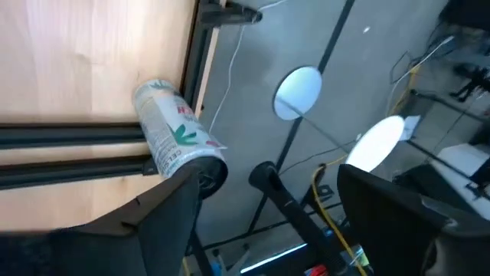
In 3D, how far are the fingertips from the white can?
119 millimetres
